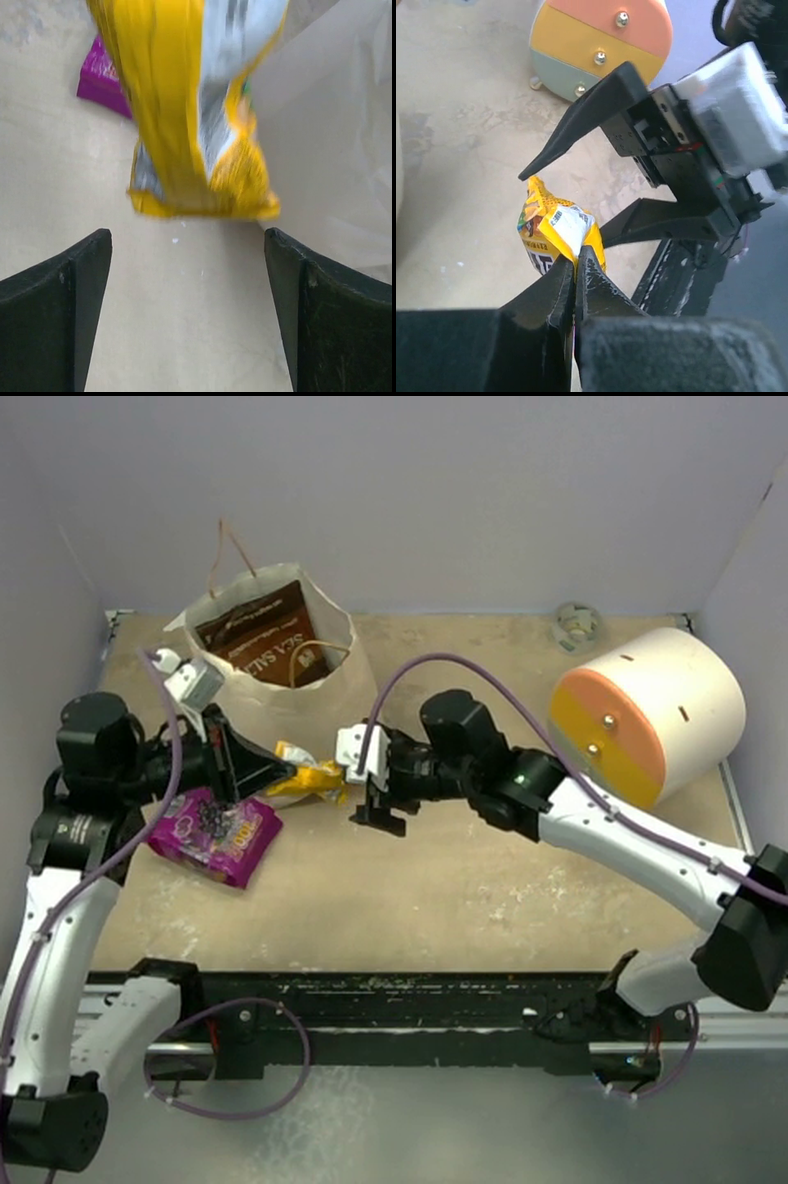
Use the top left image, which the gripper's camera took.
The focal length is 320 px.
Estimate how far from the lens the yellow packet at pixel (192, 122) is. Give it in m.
0.085
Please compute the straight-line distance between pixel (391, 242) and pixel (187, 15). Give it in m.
0.243
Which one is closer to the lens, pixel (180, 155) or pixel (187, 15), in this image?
pixel (187, 15)
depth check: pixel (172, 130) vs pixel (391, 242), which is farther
pixel (391, 242)
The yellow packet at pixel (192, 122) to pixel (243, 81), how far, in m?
0.021
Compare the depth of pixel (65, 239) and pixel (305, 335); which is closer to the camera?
pixel (305, 335)
